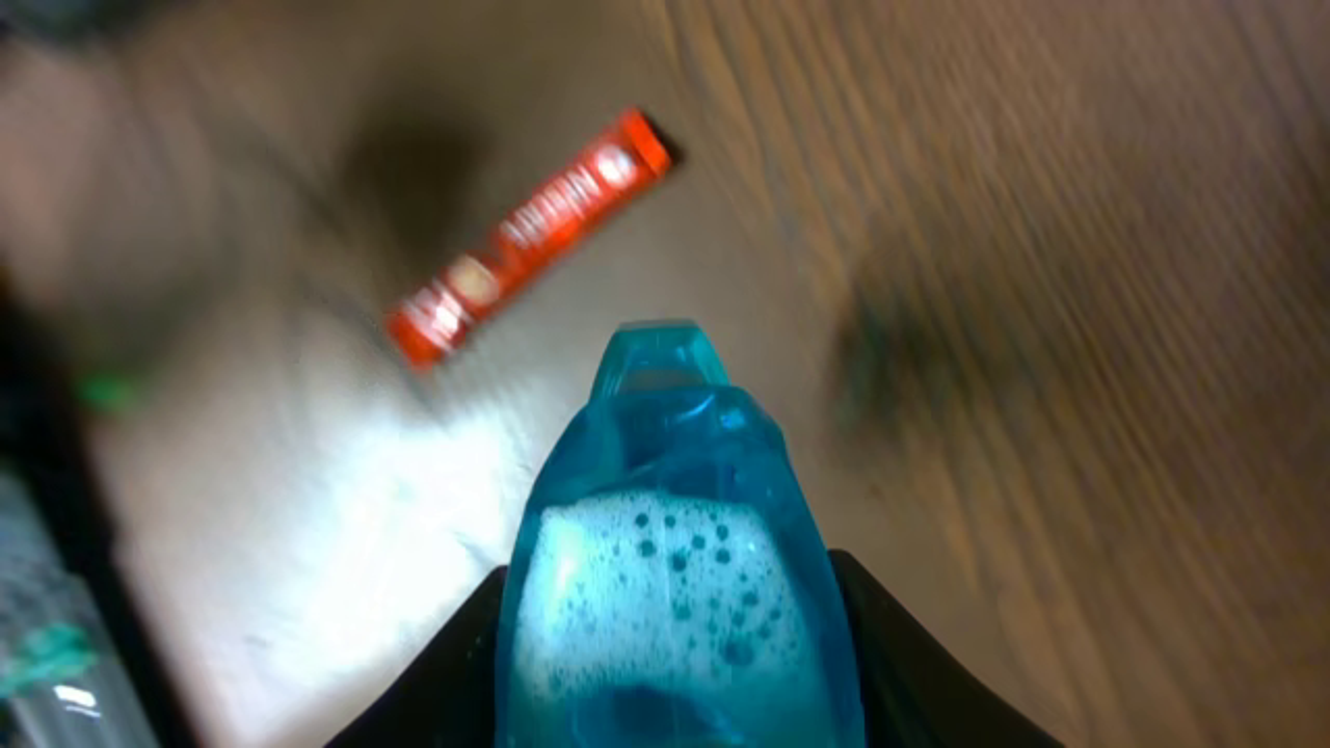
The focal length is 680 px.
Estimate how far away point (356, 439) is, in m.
0.334
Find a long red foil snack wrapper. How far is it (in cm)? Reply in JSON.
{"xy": [620, 165], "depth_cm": 29.8}
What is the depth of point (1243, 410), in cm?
26.6
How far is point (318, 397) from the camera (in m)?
0.338
